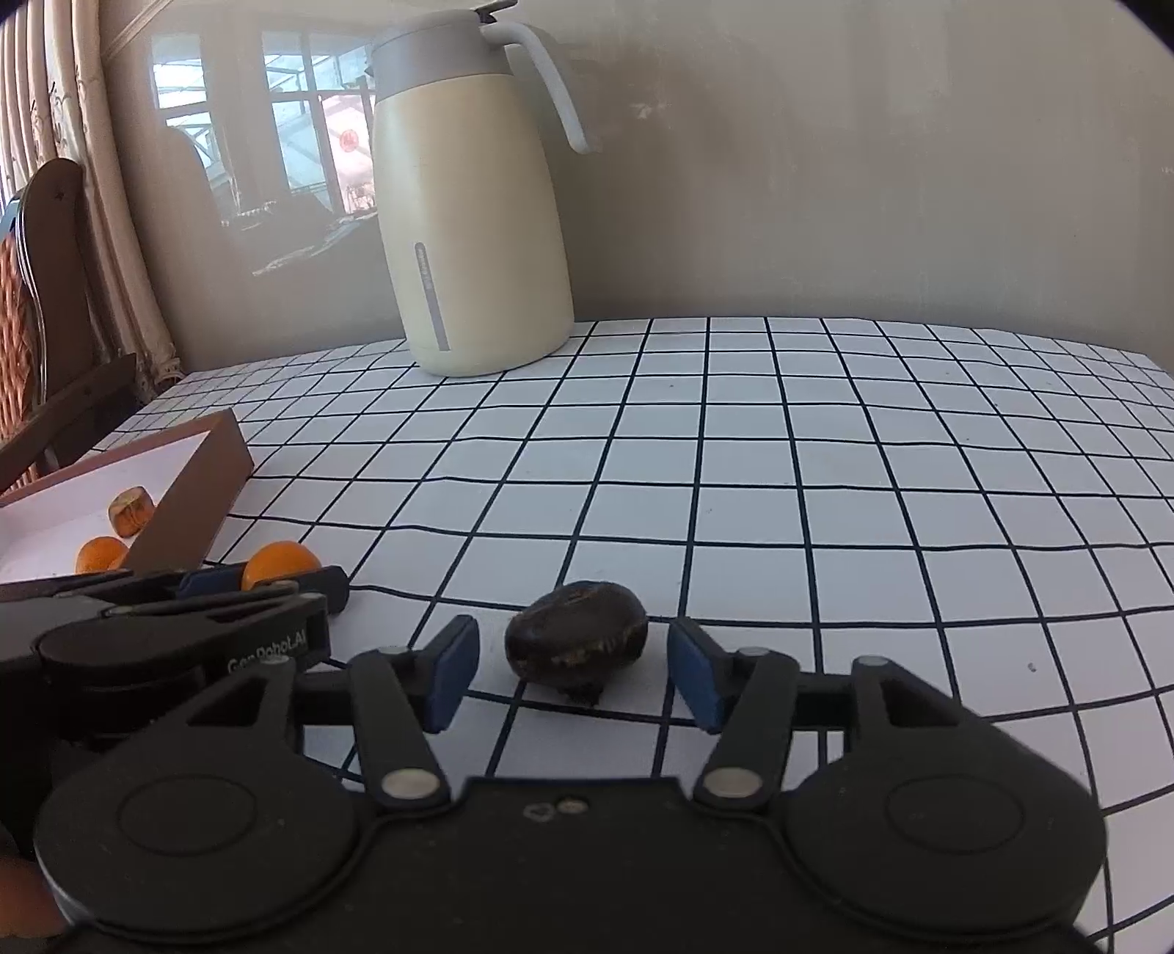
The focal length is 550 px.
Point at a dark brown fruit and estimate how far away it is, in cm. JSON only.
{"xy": [578, 641], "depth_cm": 12.9}
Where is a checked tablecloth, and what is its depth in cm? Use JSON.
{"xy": [844, 478], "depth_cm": 22.6}
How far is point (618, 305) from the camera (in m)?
0.45
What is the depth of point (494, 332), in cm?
35.5
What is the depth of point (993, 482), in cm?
20.3
